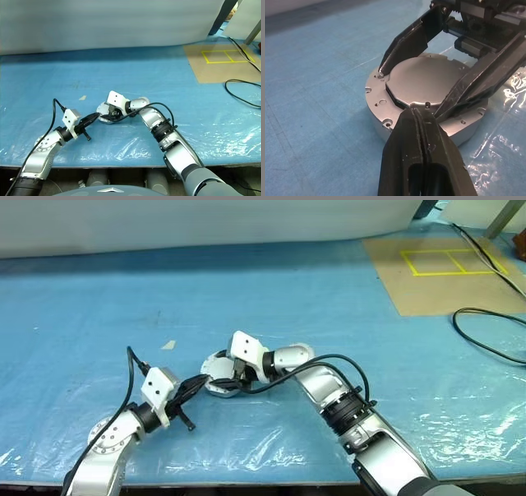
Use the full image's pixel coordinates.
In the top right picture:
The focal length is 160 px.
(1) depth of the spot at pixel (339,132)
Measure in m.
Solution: ~0.148 meters.
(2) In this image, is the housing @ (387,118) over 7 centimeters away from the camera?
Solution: Yes.
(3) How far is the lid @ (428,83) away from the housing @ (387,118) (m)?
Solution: ~0.038 meters.
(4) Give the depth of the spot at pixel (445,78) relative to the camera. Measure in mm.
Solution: ~117 millimeters.
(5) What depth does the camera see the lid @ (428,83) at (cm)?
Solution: ~11.5 centimeters.
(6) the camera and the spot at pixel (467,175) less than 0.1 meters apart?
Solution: Yes.
